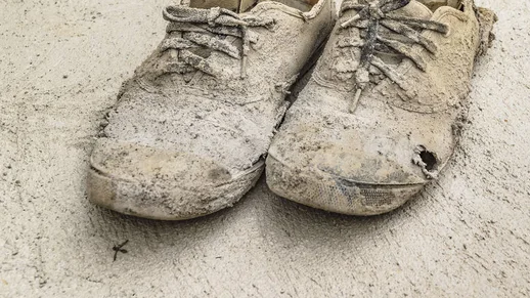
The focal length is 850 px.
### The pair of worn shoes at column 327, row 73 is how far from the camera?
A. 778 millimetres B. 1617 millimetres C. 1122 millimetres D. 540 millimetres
D

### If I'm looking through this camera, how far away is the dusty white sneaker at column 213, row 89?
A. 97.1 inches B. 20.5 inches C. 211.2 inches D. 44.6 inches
B

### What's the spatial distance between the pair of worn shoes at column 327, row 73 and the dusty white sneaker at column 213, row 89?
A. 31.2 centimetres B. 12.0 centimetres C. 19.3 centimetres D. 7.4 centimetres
D

